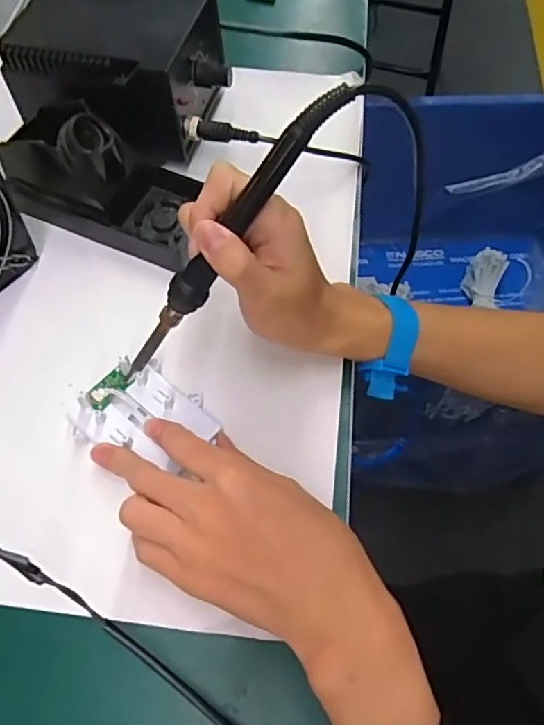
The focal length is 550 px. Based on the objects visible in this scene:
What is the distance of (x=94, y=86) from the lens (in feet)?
1.353

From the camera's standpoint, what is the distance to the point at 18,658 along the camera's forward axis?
294mm

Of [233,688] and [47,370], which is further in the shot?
[47,370]

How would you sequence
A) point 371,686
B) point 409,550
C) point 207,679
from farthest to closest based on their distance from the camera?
point 409,550, point 207,679, point 371,686

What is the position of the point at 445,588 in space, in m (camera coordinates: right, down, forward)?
(0.144, 0.188, 0.461)

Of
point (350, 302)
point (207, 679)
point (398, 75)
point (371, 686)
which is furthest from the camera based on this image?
point (398, 75)

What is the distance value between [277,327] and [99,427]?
12.7 cm

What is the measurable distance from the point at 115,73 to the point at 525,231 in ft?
2.625

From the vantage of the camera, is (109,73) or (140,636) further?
(109,73)

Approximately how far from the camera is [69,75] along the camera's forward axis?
40.8 centimetres

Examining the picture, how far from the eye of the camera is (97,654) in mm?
297

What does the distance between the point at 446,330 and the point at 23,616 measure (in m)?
0.306

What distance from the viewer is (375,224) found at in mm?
945

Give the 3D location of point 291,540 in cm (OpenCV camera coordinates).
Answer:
(1.0, 8.7, 27.2)

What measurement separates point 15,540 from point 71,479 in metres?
0.044

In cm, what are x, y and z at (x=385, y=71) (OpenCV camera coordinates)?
(27.5, -70.7, 134.5)

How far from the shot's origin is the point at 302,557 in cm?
27.0

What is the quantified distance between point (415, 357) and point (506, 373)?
6.7 centimetres

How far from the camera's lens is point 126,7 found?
1.400 feet

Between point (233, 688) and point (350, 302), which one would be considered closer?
point (233, 688)

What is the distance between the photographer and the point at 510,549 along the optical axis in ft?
2.606

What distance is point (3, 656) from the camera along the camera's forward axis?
11.54 inches

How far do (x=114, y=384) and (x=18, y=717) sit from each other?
0.185 meters
